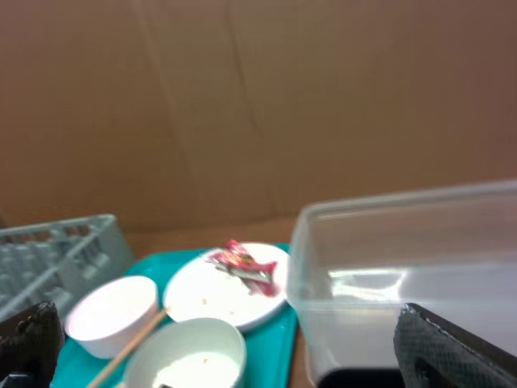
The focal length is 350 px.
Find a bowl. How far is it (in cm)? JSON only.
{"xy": [115, 310], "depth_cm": 49.8}
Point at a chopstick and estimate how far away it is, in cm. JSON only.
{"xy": [113, 362], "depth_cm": 40.0}
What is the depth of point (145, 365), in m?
0.36
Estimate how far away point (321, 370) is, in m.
0.33
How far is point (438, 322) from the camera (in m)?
0.08
